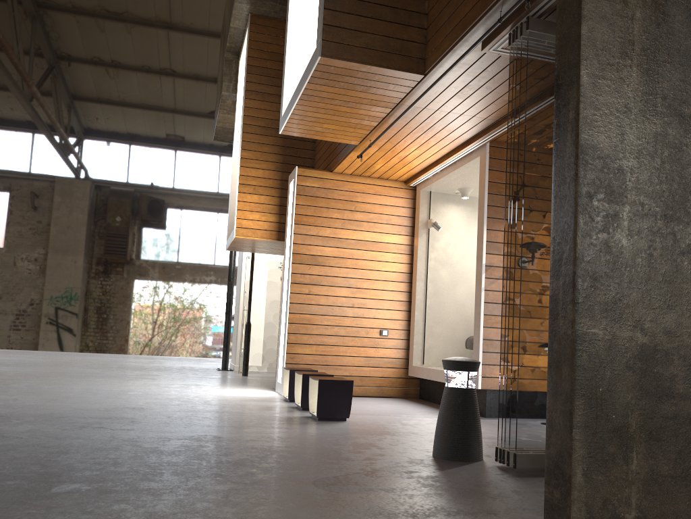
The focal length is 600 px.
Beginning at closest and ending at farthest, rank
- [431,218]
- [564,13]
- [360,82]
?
[564,13]
[360,82]
[431,218]

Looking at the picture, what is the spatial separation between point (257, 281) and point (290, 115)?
615 cm

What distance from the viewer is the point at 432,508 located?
2842 mm

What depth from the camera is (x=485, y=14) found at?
13.6ft

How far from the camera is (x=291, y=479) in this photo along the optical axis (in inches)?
129

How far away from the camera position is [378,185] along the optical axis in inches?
333

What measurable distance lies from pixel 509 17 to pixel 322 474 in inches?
130

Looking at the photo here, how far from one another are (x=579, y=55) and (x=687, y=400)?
1.28m

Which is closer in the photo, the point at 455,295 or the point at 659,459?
the point at 659,459

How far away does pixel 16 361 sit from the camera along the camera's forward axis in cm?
1186

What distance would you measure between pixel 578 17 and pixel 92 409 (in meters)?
5.17

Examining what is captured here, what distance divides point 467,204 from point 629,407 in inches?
267

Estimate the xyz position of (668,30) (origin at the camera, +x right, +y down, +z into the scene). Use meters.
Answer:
(1.19, -0.96, 2.21)

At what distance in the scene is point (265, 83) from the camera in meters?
9.30

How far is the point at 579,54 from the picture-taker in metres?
2.10

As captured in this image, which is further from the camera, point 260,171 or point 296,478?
point 260,171

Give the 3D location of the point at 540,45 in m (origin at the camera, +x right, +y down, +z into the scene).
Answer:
(1.31, -1.64, 4.01)

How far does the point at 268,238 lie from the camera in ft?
30.0

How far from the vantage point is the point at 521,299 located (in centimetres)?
385

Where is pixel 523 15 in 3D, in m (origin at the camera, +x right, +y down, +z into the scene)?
(1.19, -1.84, 4.02)

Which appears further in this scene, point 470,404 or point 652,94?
point 470,404

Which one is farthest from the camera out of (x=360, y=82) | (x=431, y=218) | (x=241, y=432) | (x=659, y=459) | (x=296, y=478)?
(x=431, y=218)

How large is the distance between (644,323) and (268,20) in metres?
8.77
